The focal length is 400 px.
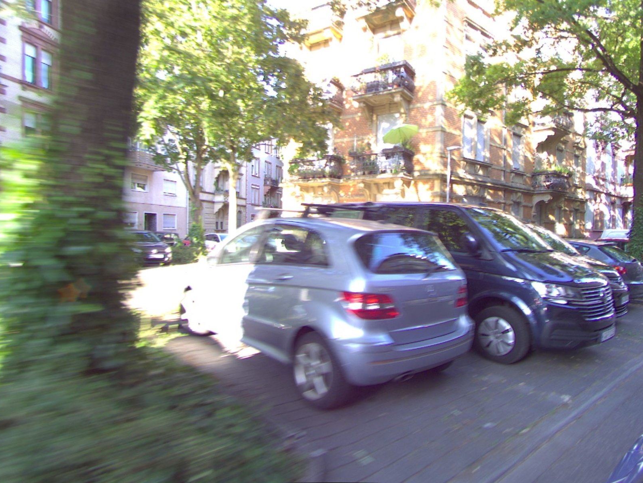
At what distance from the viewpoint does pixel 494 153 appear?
18.7 meters

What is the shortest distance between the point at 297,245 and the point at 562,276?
2.99 m

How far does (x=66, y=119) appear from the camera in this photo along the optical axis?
2160 millimetres

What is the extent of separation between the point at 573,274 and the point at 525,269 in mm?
486

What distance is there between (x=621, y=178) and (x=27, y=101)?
39447 millimetres

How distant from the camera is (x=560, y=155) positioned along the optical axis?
24.2m

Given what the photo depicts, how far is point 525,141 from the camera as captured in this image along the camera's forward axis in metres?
20.8

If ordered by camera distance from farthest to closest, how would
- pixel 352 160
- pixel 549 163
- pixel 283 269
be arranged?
pixel 549 163 → pixel 352 160 → pixel 283 269

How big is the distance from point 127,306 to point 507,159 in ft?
61.2

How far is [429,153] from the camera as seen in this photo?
16335mm

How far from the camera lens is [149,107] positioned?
8.23ft

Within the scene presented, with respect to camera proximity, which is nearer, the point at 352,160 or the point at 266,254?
the point at 266,254

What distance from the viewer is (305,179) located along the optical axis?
18578 millimetres

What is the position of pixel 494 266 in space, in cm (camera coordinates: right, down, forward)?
(210, 29, 477)

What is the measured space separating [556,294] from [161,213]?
34.1 meters

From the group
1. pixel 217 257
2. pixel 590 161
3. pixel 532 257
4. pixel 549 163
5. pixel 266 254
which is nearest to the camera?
pixel 266 254

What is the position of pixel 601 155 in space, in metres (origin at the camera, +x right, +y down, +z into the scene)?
(20.19, -5.91, 28.05)

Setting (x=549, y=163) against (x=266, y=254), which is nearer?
(x=266, y=254)

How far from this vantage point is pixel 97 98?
2.23 m

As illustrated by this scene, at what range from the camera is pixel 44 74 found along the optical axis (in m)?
2.12

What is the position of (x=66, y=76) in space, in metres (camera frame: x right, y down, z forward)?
(-1.36, -0.85, 2.16)

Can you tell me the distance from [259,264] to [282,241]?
1.18 feet

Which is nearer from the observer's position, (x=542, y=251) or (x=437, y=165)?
(x=542, y=251)
